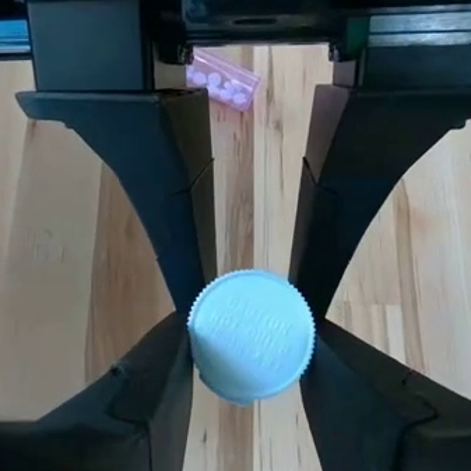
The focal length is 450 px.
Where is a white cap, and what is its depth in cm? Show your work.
Pixel: (250, 336)
Endpoints: (231, 271), (270, 397)
Span in the image = √((270 − 231)² + (397 − 271)²) = 132 px
Real span ≈ 2.6 cm
Distance = focal length × real span ÷ span in the image = 450 × 2.6 ÷ 132 = 8.9 cm
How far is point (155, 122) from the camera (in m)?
0.09
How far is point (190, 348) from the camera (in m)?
0.09
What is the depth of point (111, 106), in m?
0.09
